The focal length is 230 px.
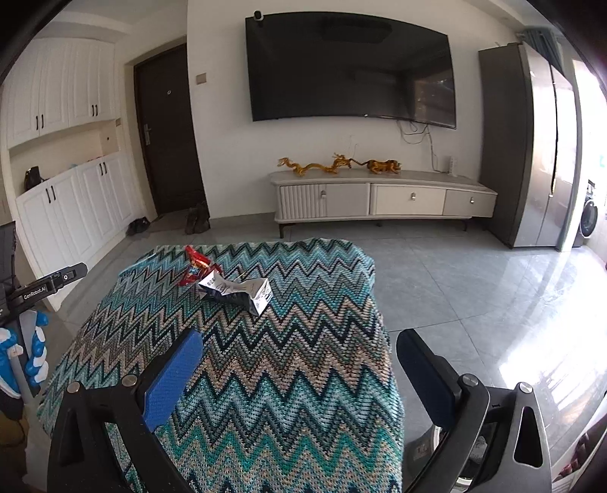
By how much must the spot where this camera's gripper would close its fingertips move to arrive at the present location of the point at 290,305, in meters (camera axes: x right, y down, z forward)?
(-0.017, 0.033, 0.258)

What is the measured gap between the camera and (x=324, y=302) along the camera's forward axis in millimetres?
383

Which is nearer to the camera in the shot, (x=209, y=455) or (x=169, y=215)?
(x=209, y=455)

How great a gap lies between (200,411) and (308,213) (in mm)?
1402

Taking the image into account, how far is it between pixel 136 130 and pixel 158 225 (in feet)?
3.81

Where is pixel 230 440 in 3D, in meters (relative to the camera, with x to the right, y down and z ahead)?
(-0.078, 0.198, 0.198)

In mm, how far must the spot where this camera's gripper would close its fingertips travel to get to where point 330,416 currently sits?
168

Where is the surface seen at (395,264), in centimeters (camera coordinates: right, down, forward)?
(55.3, 0.4, 127.1)

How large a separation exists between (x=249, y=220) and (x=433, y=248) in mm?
1403

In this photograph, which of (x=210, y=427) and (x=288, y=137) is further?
(x=288, y=137)

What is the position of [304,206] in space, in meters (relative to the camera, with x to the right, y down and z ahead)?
(0.031, -0.379, 1.491)

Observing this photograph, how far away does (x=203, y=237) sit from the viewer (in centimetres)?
174.3

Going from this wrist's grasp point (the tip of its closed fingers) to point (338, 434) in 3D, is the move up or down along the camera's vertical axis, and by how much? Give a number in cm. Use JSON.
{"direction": "down", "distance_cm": 14.9}

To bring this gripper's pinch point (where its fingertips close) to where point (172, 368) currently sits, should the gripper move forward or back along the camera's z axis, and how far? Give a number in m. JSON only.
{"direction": "back", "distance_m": 0.053}

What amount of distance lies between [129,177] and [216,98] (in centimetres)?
141.8

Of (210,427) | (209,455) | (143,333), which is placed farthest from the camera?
(143,333)

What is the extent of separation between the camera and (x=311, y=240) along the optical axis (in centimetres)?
55.6

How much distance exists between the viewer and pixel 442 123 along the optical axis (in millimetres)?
1314

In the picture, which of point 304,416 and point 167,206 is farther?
point 167,206

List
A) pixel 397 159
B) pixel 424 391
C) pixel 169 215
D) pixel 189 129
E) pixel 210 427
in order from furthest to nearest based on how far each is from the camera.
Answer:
pixel 169 215, pixel 189 129, pixel 397 159, pixel 210 427, pixel 424 391

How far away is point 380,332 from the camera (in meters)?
0.32

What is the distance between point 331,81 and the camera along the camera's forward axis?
1.21m

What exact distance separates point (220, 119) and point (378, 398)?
71.06 inches

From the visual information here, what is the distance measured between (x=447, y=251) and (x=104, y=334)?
1.74 m

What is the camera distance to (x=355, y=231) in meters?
1.64

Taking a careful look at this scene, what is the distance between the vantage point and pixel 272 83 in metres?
1.21

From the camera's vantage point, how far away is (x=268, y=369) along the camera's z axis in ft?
0.93
